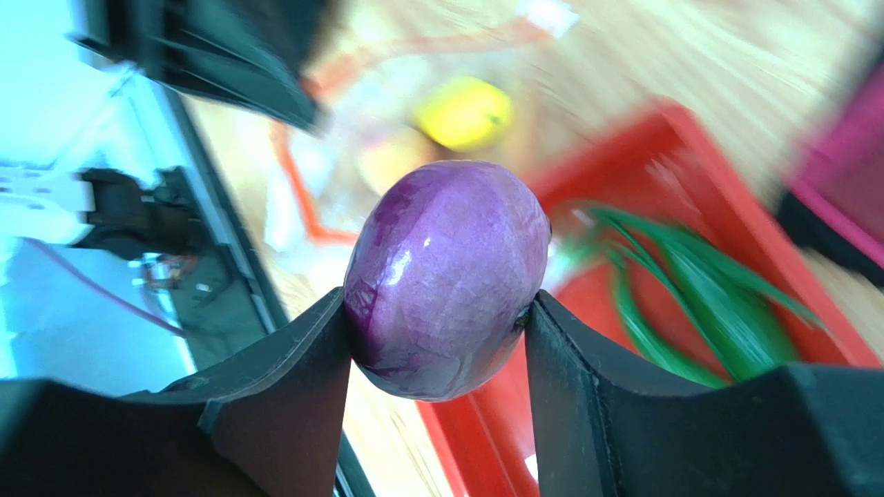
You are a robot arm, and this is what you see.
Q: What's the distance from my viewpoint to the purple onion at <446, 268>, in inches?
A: 4.6
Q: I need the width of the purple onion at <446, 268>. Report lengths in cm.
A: 5.3
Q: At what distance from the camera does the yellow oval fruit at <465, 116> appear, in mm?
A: 383
